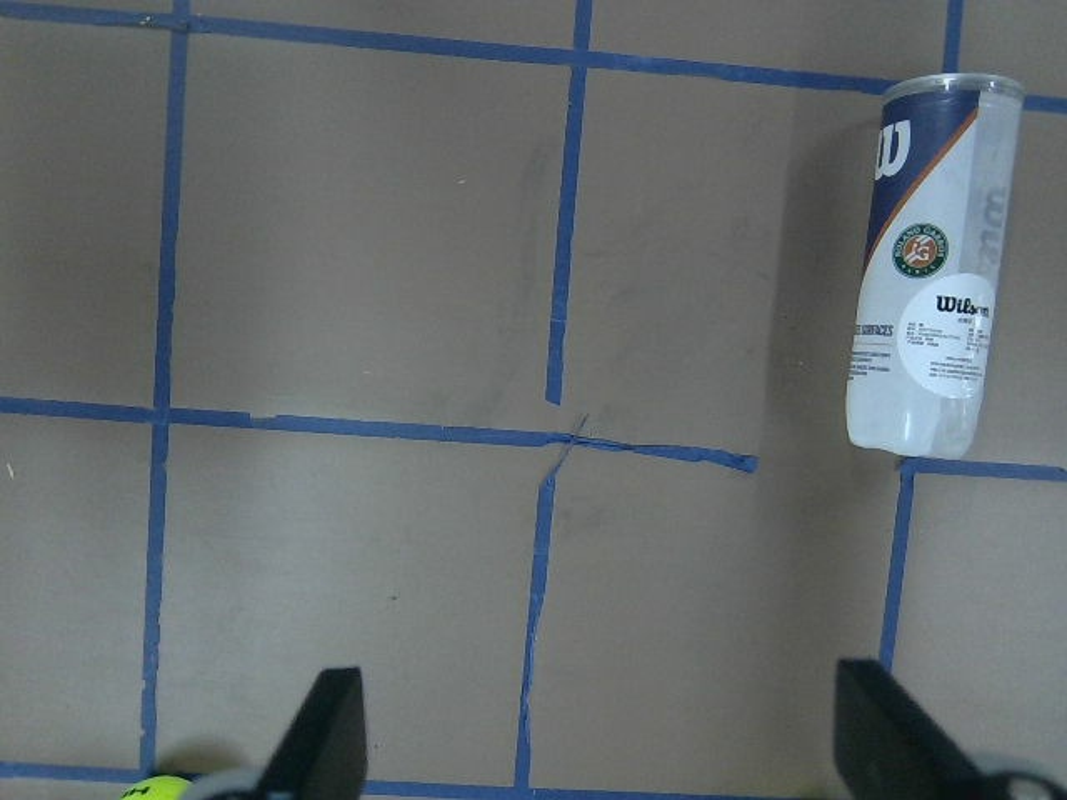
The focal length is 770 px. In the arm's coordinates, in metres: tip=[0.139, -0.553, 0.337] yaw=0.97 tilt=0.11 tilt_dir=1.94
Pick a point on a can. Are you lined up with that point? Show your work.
Can: pixel (927, 275)
Where the gripper would land: (530, 484)
Gap right in the picture ≈ 0.223 m
Gap up in the picture ≈ 0.119 m
Picture right, in the arm's axes = (cos(yaw), sin(yaw)) = (cos(0.97), sin(0.97)) = (0.565, 0.825)
Picture up, in the arm's axes = (-sin(yaw), cos(yaw)) = (-0.825, 0.565)
Move = gap right × picture right + gap up × picture up = 0.223 × (0.565, 0.825) + 0.119 × (-0.825, 0.565) = (0.028, 0.251) m
Goal = tip + move = (0.139, -0.553) + (0.028, 0.251) = (0.167, -0.302) m
Distance to move = √(0.028² + 0.251²) = 0.253 m
Lined up (within 0.02 m)? 0.253 ≥ 0.02, so no
